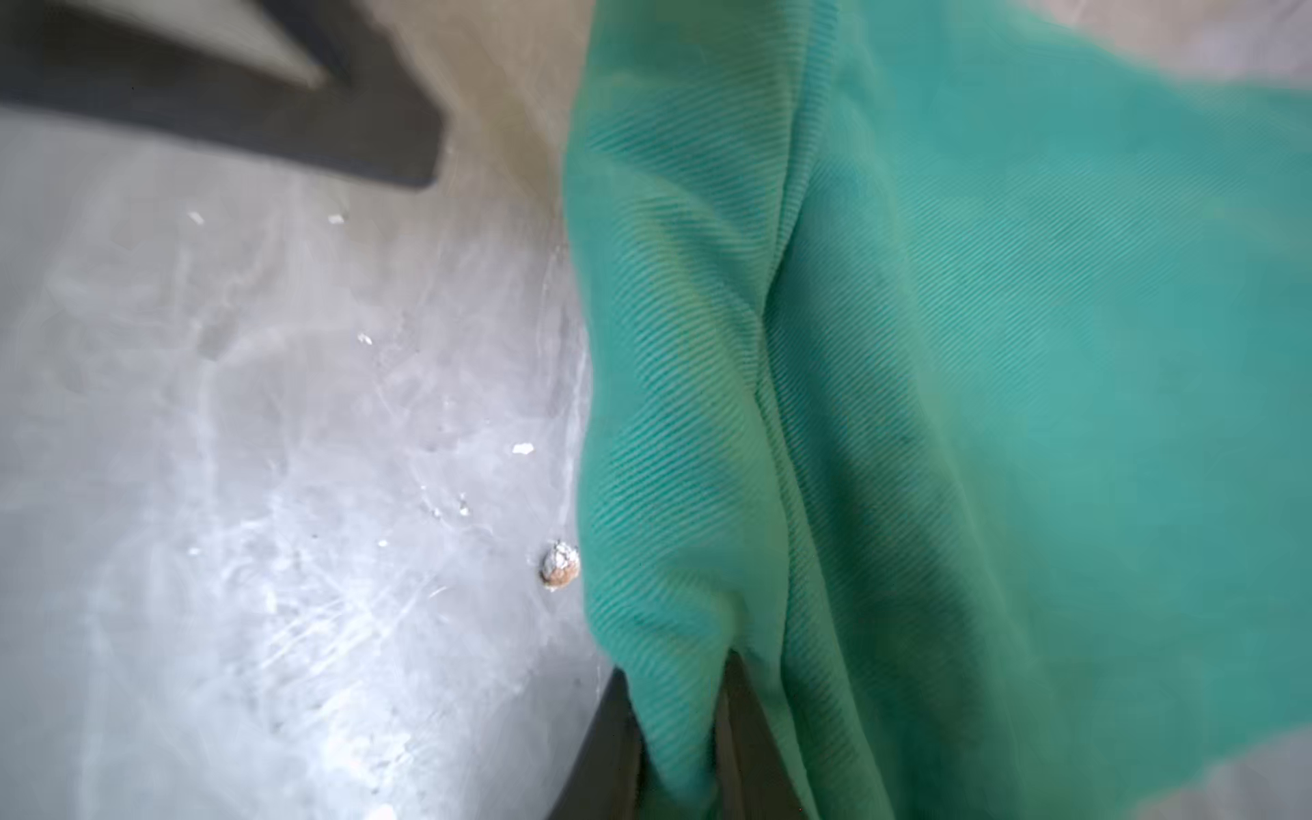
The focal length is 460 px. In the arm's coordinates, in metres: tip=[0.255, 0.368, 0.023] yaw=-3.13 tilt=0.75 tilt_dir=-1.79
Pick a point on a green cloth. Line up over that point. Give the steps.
Green cloth: at (945, 251)
Going straight down, the gripper lands at: (665, 673)
Error right in the image ≈ 0.079 m
Error up in the image ≈ 0.099 m
Image right, in the arm's axes = (cos(yaw), sin(yaw)) = (cos(-3.13), sin(-3.13)) = (-1.000, -0.012)
Image up, in the arm's axes = (-sin(yaw), cos(yaw)) = (0.012, -1.000)
Move = error right × image right + error up × image up = 0.079 × (-1.000, -0.012) + 0.099 × (0.012, -1.000) = (-0.078, -0.100) m
Goal = tip + move = (0.255, 0.368) + (-0.078, -0.100) = (0.177, 0.268) m
Distance to move = √((-0.078)² + (-0.100)²) = 0.127 m
Lined up already (within 0.02 m)? 0.127 ≥ 0.02, so no
